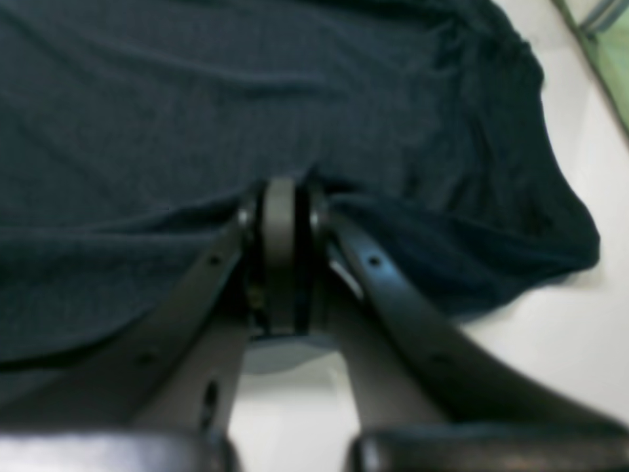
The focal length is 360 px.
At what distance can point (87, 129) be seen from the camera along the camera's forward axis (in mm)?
187

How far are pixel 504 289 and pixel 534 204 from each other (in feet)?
0.225

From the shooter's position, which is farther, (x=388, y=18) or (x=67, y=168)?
(x=388, y=18)

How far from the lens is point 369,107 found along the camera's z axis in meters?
0.238

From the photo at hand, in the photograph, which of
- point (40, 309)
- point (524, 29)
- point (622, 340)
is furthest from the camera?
point (524, 29)

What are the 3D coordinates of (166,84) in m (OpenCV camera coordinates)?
(-0.088, -0.091, 0.210)

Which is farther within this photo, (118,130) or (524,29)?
(524,29)

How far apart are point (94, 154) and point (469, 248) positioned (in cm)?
20.5

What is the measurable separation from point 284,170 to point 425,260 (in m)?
0.090

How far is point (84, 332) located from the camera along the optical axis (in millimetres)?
148

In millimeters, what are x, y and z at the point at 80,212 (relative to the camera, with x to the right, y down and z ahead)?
(-114, -12, 169)

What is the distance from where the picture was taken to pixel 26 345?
0.140m

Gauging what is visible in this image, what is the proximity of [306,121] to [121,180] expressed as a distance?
0.367 ft

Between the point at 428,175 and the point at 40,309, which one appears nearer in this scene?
the point at 40,309

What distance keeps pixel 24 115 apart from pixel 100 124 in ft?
0.126

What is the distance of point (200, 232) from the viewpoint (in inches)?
7.03

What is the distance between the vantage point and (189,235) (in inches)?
6.88

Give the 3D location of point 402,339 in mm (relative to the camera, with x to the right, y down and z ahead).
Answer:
(15, 18, 62)

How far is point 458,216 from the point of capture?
8.36 inches

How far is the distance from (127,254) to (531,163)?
0.252m

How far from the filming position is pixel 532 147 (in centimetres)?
25.4

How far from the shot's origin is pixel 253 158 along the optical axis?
0.202 m

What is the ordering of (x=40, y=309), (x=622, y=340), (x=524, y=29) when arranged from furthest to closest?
(x=524, y=29) → (x=622, y=340) → (x=40, y=309)
